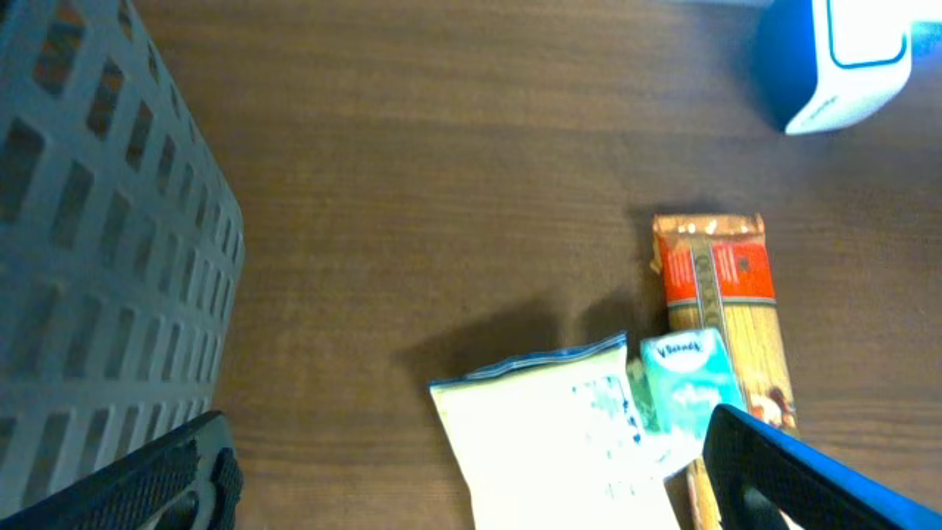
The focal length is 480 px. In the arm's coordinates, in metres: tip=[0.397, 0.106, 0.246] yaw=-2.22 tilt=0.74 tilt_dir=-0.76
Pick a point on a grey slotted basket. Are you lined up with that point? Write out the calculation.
Grey slotted basket: pixel (122, 249)
Going straight down, the gripper lands at: (437, 414)
Error right in the picture: about -0.131 m
Error up in the picture: about 0.063 m
Picture right, in the arm's axes = (cos(yaw), sin(yaw)) = (cos(-2.22), sin(-2.22)) = (-0.605, -0.797)
Picture up, in the arm's axes = (-sin(yaw), cos(yaw)) = (0.797, -0.605)
Move = error right * picture right + error up * picture up = -0.131 * (-0.605, -0.797) + 0.063 * (0.797, -0.605) = (0.129, 0.066) m
Goal = tip + move = (0.397, 0.106) + (0.129, 0.066) = (0.526, 0.172) m
Distance to move = sqrt(0.129^2 + 0.066^2) = 0.145 m
Lined up (within 0.02 m)? 0.145 >= 0.02, so no
